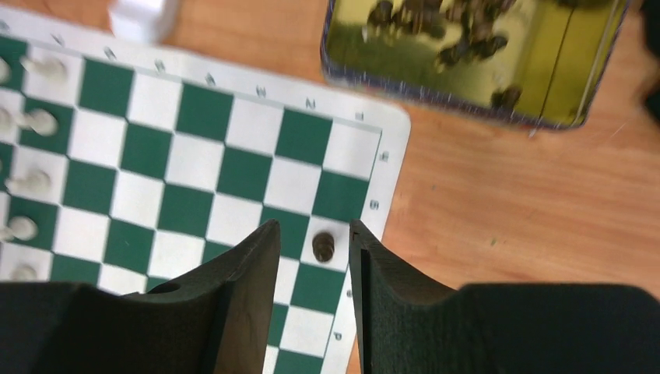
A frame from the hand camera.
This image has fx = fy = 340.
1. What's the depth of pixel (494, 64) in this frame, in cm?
24.7 cm
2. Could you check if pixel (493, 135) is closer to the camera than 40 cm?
Yes
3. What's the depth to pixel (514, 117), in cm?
21.0 cm
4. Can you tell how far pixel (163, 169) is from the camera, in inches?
9.7 in
